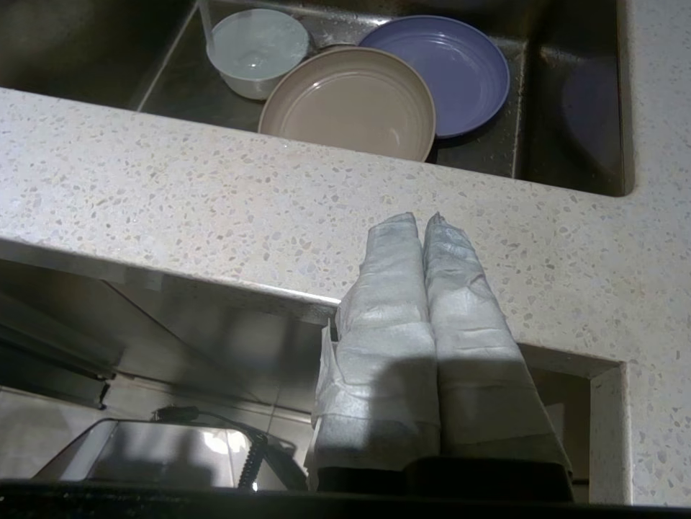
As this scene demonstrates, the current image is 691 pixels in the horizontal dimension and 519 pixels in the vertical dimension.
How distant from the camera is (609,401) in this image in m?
0.223

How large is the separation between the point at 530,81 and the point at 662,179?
14.00 inches

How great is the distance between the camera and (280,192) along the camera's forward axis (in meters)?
0.266

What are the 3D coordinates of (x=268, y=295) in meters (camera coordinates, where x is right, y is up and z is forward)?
(-0.040, -0.019, 0.245)

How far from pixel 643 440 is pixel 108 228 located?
290mm

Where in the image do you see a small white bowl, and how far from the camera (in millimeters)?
[259,50], 562 millimeters

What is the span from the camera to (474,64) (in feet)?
1.919

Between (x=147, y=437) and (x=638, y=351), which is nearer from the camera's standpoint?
(x=638, y=351)

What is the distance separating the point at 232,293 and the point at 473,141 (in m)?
0.395

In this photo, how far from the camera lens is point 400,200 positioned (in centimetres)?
26.1

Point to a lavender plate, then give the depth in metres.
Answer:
(447, 69), 0.585 metres

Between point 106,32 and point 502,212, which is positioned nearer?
point 502,212

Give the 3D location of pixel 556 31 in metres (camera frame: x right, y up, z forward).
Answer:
(0.235, 0.254, 0.502)

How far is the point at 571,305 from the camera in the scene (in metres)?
0.231

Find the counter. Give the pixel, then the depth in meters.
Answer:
[199,202], 0.265 meters

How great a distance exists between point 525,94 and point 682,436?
1.518 ft

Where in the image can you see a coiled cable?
[254, 453]

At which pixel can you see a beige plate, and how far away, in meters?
[348, 105], 0.533 meters

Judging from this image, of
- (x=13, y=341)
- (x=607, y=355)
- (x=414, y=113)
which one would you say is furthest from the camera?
(x=13, y=341)

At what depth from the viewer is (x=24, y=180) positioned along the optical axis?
10.81 inches

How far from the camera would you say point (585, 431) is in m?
0.244

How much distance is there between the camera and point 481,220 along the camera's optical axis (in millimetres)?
254
